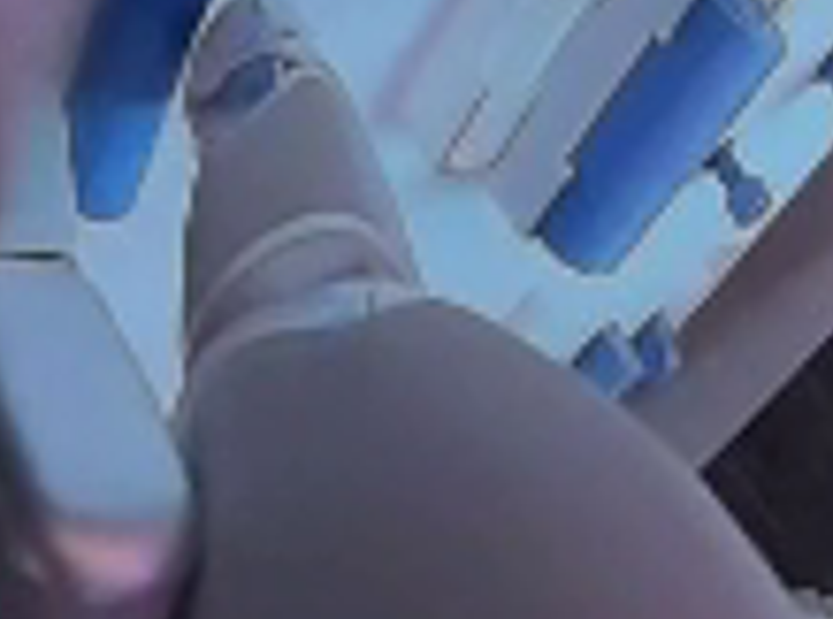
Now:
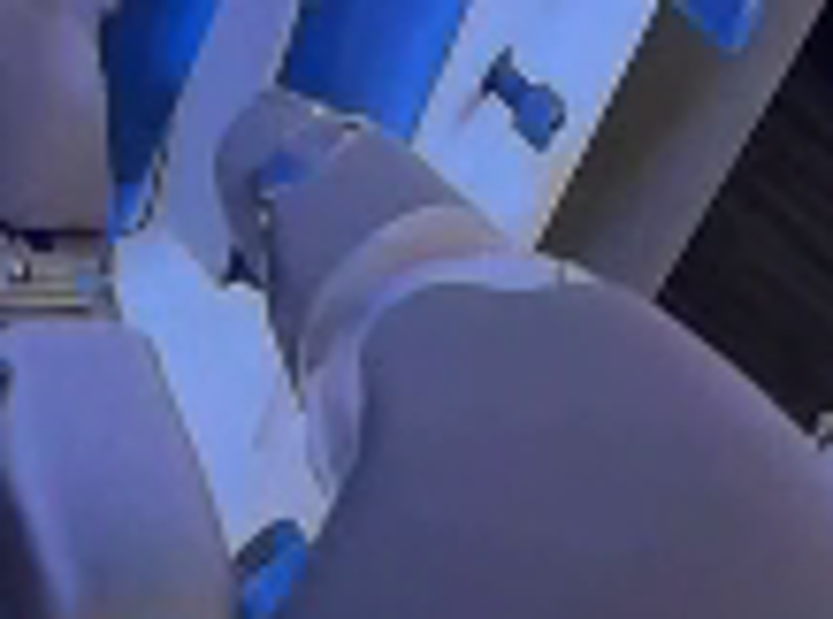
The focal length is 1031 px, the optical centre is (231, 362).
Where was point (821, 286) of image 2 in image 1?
out of view
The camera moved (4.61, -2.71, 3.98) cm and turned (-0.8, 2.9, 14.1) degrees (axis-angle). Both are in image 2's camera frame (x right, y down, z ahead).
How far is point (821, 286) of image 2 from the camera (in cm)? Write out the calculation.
Same point in image 1: out of view, so can't triangulate
Depth: about 180.0 cm
